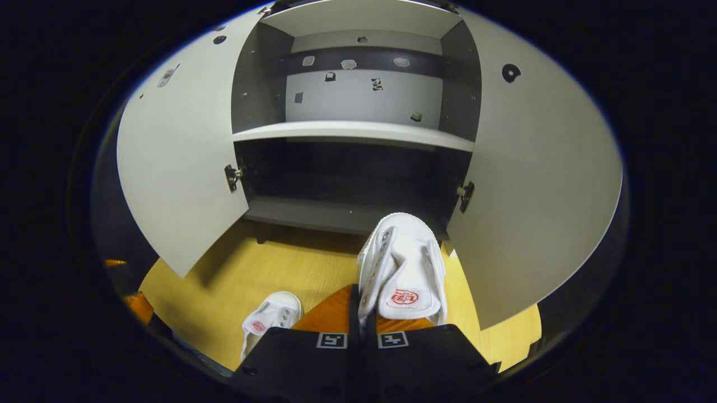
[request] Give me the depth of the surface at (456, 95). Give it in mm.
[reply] 309 millimeters
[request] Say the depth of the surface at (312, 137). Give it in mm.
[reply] 539 millimeters
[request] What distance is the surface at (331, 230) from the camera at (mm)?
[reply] 358 millimeters
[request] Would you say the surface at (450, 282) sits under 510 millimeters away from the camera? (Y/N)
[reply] Y
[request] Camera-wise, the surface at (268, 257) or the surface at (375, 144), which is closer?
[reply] the surface at (268, 257)
